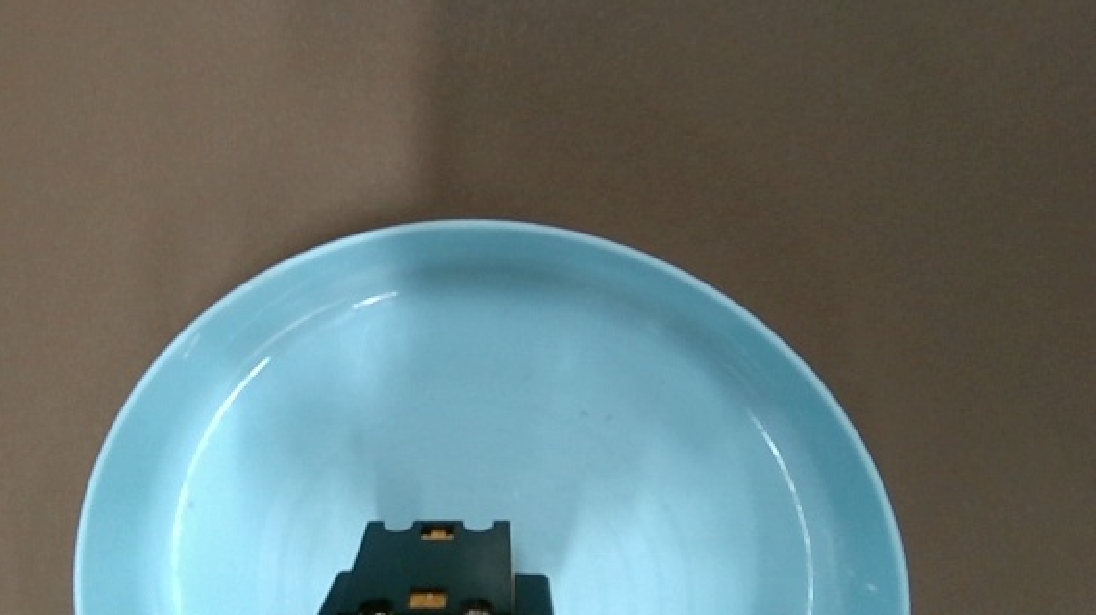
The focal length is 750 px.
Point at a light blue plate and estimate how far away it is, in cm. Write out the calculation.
Position in the image: (477, 371)
Opposite edges: (112, 431), (895, 524)
Span in the image = sqrt((895 - 112)^2 + (524 - 431)^2) = 789 px
Actual span ≈ 16.7 cm
Distance from the camera = focal length * actual span / span in the image = 750 * 16.7 / 789 = 15.9 cm
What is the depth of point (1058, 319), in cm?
16.2
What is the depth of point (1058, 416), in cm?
16.6
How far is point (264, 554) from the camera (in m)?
0.179
